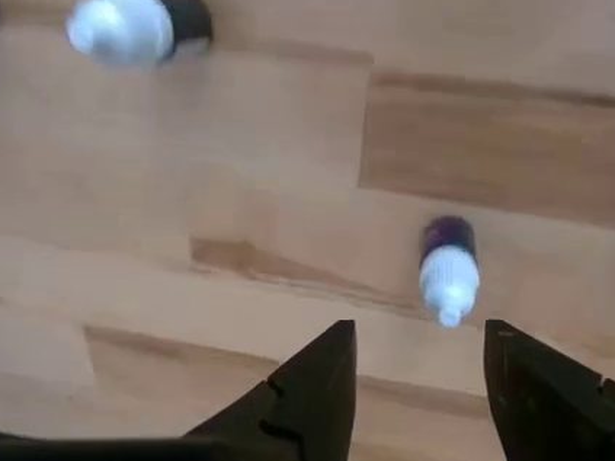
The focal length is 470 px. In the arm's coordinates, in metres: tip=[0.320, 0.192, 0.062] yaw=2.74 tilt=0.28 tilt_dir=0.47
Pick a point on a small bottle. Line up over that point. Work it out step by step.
Small bottle: at (448, 261)
Going straight down, the gripper lands at: (435, 248)
Error right in the picture: about 0.004 m
Error up in the picture: about -0.002 m
Picture right, in the arm's axes = (cos(yaw), sin(yaw)) = (cos(2.74), sin(2.74)) = (-0.920, 0.391)
Picture up, in the arm's axes = (-sin(yaw), cos(yaw)) = (-0.391, -0.920)
Move = error right * picture right + error up * picture up = 0.004 * (-0.920, 0.391) + (-0.002) * (-0.391, -0.920) = (-0.003, 0.003) m
Goal = tip + move = (0.320, 0.192) + (-0.003, 0.003) = (0.317, 0.195) m
Length of the move = sqrt((-0.003)^2 + 0.003^2) = 0.004 m
Lined up already (within 0.02 m)? 0.004 < 0.02, so yes
